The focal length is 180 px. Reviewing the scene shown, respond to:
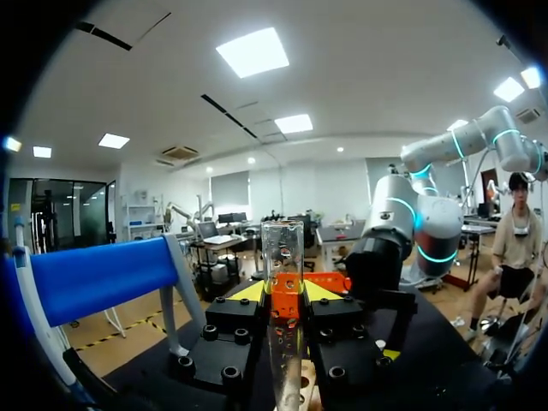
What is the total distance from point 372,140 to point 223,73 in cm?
331.9

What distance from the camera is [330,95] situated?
2105 mm

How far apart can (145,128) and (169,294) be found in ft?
10.641

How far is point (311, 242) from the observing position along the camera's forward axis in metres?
3.194

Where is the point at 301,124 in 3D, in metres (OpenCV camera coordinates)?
(0.334, -1.614, 2.978)

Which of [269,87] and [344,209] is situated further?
[344,209]

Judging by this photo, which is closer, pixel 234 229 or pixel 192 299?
pixel 192 299

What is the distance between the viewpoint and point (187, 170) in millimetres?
4773

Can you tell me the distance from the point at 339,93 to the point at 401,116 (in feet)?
4.587

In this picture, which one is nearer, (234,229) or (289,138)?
(289,138)

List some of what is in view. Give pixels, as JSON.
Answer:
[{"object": "clear glass test tube", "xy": [284, 248]}]

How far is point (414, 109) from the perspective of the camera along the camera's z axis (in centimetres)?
205.3

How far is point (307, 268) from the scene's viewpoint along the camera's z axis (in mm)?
3038

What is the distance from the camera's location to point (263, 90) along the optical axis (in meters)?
1.949

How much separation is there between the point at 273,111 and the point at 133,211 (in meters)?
3.922

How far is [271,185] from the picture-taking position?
5.554 m

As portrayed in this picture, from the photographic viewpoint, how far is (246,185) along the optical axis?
5.774 m

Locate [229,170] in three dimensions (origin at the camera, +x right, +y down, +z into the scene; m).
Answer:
(-1.698, -1.392, 5.522)
